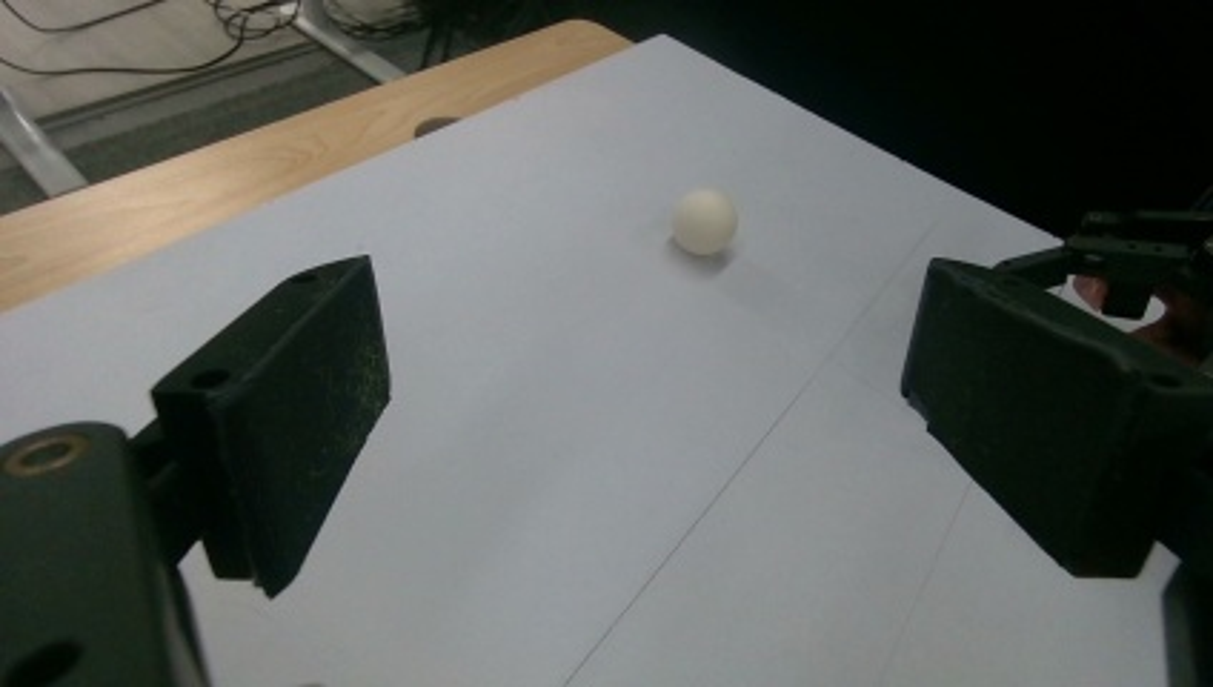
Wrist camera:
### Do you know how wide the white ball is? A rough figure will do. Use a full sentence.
The white ball measures 37 mm across.

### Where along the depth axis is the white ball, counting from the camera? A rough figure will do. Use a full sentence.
In this image, the depth of the white ball is roughly 363 mm.

